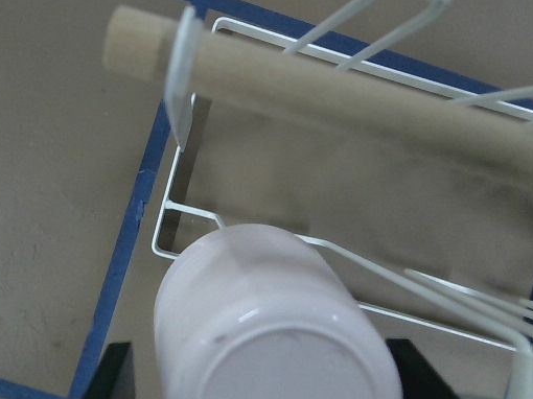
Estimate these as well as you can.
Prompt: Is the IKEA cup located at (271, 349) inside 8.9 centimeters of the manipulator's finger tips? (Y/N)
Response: Y

